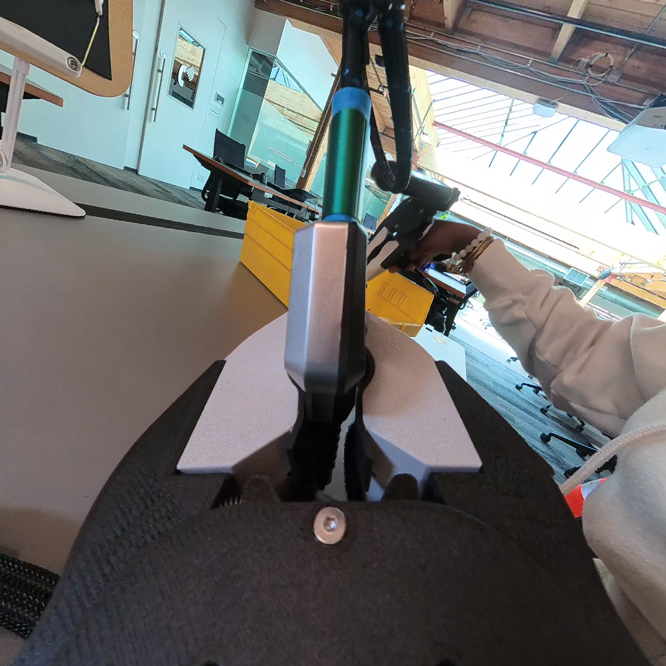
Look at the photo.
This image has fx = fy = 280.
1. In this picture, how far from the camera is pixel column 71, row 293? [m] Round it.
About 0.23 m
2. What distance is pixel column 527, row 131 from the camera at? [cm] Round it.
About 469 cm
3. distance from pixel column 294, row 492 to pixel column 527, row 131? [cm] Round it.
About 661 cm
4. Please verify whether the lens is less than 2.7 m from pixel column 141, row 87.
No
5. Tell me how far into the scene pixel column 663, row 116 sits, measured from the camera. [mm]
About 2413 mm
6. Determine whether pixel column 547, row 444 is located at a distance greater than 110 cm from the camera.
Yes
